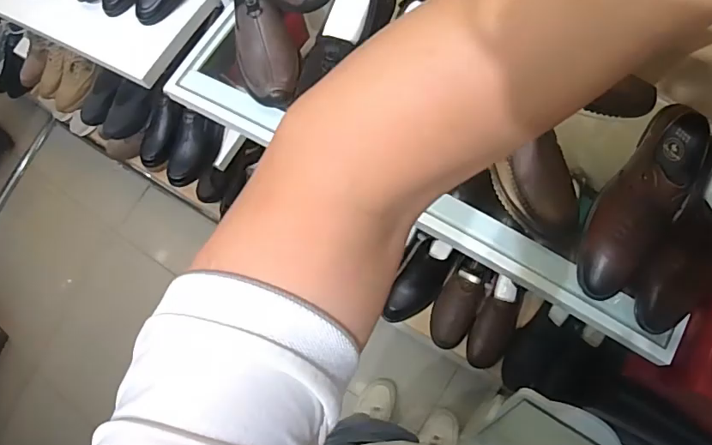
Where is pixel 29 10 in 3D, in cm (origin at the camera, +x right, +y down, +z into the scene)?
(-68.5, -46.0, 90.6)

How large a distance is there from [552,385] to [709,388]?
53.5 centimetres

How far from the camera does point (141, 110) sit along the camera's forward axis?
1144mm

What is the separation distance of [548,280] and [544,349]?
524mm

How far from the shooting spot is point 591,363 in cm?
103.5

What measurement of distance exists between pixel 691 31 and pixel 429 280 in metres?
1.025

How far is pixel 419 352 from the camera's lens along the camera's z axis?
1.432 meters

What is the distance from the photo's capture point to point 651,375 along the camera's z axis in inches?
24.74

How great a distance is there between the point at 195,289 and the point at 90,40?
881 millimetres

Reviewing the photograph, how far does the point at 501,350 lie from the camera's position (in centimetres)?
110.2

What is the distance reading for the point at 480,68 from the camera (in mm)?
164

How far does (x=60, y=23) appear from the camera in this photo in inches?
34.78

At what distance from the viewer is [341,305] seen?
18.8 centimetres

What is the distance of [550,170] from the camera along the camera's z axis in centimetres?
62.2

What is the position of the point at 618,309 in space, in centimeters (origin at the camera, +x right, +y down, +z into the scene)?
(33.9, 11.0, 61.5)

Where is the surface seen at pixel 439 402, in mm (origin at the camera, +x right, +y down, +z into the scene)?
(228, 480, 1349)
